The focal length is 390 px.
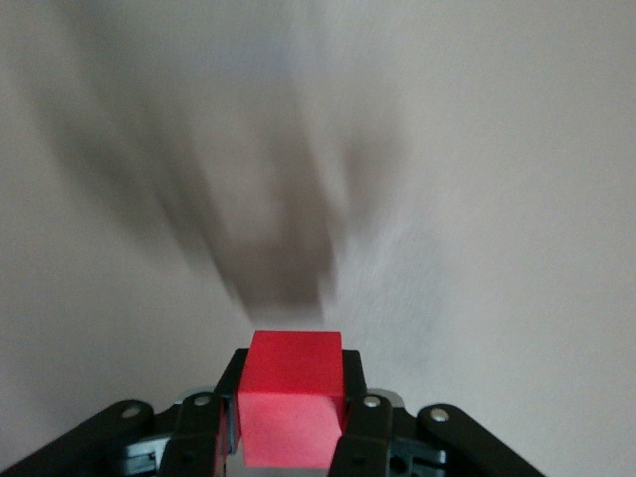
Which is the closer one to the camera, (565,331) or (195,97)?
(195,97)

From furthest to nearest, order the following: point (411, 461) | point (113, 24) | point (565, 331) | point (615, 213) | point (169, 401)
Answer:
1. point (169, 401)
2. point (565, 331)
3. point (615, 213)
4. point (113, 24)
5. point (411, 461)

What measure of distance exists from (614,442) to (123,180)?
305 mm

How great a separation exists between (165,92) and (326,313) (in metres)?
0.122

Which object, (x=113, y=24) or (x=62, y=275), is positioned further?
(x=62, y=275)

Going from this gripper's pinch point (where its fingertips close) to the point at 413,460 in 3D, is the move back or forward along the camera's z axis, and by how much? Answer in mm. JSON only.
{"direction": "back", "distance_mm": 59}

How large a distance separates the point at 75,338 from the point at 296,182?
5.74 inches

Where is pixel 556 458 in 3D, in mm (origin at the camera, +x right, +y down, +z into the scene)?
(145, 133, 235)

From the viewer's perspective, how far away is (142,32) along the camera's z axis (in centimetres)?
14.3

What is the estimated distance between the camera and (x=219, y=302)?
0.191 meters

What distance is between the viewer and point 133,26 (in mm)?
142

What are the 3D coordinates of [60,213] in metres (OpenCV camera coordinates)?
(-0.118, -0.013, 0.172)

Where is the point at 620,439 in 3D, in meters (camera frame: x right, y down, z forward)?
(0.178, 0.117, 0.227)

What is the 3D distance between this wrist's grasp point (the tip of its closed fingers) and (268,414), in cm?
4.2

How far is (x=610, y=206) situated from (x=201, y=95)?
0.180 m

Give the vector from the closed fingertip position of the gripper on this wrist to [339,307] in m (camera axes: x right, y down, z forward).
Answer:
(0.019, -0.030, 0.028)

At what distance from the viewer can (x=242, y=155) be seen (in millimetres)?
161

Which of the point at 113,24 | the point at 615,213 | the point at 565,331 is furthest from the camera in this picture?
the point at 565,331

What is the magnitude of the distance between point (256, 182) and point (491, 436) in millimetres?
125

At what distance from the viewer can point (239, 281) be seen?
187mm

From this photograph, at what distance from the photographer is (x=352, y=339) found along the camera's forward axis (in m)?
0.200

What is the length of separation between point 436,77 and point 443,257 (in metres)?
0.078

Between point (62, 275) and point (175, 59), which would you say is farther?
point (62, 275)

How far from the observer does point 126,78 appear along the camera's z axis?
150 millimetres

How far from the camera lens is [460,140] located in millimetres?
156

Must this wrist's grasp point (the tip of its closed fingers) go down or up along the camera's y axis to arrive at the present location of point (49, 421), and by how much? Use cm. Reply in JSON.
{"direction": "down", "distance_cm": 4.4}

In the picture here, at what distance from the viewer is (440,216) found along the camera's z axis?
0.169m
